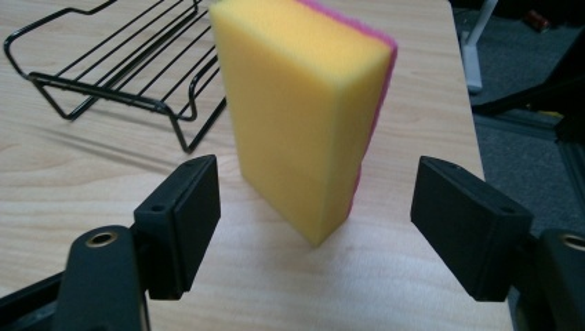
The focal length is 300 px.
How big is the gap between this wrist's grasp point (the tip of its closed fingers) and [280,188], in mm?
48

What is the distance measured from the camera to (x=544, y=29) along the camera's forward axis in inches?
60.11

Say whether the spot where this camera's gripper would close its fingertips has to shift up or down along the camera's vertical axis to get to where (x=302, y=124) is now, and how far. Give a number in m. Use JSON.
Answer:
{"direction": "up", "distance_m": 0.024}

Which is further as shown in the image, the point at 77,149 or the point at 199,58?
the point at 199,58

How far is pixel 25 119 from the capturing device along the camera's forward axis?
23.3 centimetres

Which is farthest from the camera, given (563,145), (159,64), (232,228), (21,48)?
(563,145)

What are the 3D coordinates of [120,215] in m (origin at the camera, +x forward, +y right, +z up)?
(0.178, -0.102, -0.030)

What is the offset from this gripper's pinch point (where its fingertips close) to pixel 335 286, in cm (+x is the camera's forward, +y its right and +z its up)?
(4.1, 1.4, -5.3)

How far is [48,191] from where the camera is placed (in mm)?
190

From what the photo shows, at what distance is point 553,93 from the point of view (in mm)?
1021

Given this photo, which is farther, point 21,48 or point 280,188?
point 21,48

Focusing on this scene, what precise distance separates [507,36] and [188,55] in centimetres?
181.7

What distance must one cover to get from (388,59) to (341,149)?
3.6cm

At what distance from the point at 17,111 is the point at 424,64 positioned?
348mm

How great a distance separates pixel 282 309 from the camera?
0.482 feet

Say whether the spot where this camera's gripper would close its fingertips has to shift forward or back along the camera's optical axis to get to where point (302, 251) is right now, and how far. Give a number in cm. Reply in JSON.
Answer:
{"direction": "forward", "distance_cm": 5.2}

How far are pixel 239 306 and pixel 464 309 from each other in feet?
0.365

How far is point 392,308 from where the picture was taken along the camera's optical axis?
14.8 cm

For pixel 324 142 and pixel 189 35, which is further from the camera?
pixel 189 35

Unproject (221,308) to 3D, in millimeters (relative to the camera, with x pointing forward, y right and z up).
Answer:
(147, -34, -70)

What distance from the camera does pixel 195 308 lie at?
147 mm

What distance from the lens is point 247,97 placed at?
0.441 ft

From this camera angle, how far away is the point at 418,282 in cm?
15.5

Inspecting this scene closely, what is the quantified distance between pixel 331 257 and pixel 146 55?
0.255 meters

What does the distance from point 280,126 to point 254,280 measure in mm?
83

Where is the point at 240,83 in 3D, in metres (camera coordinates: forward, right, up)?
(0.132, -0.022, 0.037)

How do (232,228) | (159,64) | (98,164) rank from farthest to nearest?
(159,64), (98,164), (232,228)
